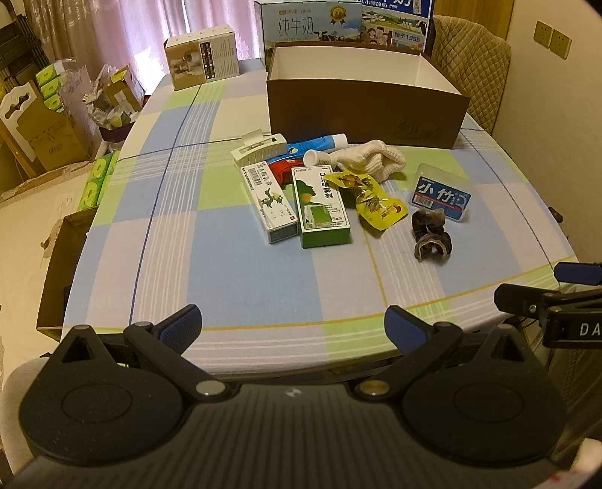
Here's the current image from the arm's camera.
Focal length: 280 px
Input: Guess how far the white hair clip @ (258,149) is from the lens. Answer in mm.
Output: 410 mm
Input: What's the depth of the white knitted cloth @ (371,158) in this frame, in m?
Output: 0.37 m
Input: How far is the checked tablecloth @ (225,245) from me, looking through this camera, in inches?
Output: 13 in
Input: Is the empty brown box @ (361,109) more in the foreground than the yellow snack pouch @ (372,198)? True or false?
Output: false
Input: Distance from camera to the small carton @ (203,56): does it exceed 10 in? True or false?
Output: true
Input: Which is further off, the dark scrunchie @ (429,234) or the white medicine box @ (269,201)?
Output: the white medicine box
